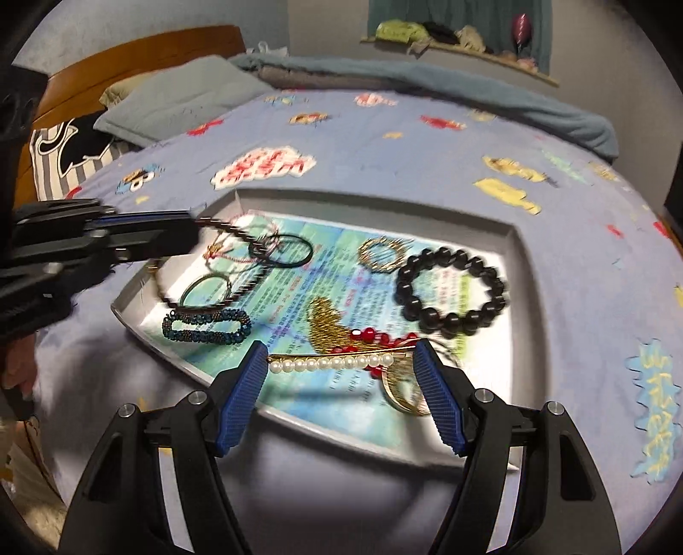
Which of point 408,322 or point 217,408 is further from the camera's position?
point 408,322

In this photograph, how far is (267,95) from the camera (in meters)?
0.836

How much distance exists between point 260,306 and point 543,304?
0.643ft

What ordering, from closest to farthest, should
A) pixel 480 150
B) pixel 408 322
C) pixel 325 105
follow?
pixel 408 322 < pixel 480 150 < pixel 325 105

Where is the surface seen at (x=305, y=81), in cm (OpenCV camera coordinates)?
(-14.2, -85.2, 89.0)

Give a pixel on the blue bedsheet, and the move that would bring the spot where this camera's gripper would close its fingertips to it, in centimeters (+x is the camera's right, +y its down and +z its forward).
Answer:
(427,171), offset (12.5, -18.9, 20.4)

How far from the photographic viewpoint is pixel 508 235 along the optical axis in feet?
0.624

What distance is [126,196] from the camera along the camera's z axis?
0.364m

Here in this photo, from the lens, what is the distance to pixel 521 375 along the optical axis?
122 mm

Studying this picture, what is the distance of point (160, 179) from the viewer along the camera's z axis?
0.384m

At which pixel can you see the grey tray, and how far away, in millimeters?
(528, 273), 152 millimeters

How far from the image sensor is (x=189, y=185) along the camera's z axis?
13.85 inches

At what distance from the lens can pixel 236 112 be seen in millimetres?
669

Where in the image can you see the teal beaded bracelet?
(205, 327)

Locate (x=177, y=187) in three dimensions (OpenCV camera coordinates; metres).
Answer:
(-0.262, -0.151, 0.353)

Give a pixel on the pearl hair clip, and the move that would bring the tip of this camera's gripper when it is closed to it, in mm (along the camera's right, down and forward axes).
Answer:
[331,363], offset (-4, 0, -18)

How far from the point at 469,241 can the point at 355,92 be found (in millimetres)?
909

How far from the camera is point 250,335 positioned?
0.171 metres

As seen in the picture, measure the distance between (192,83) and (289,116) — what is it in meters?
0.541

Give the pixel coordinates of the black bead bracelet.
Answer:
(453, 288)

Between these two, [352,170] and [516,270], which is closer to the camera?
[516,270]

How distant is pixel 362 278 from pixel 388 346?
0.211 ft
